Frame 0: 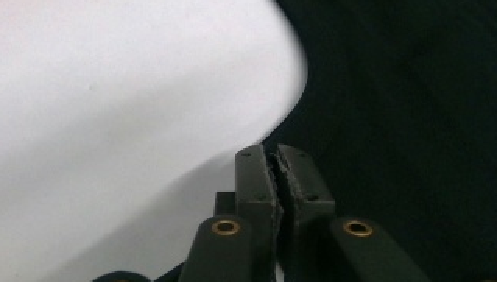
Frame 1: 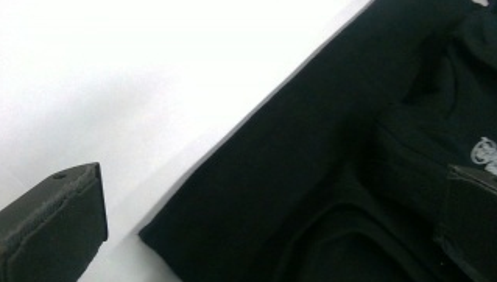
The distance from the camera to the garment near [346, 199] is 16.8 centimetres.
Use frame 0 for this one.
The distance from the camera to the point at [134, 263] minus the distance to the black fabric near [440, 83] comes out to -6.3 centimetres.
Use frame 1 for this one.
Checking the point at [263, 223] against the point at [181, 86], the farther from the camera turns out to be the point at [181, 86].
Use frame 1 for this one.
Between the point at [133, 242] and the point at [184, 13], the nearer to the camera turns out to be the point at [133, 242].
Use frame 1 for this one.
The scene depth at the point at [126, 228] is 15.2 centimetres.
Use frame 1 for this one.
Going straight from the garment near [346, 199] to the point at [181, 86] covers 11.0 centimetres.
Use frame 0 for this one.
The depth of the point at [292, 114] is 13.0 centimetres.
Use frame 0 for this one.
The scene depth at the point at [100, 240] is 9.7 centimetres.
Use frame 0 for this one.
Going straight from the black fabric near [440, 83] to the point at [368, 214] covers 8.2 centimetres.
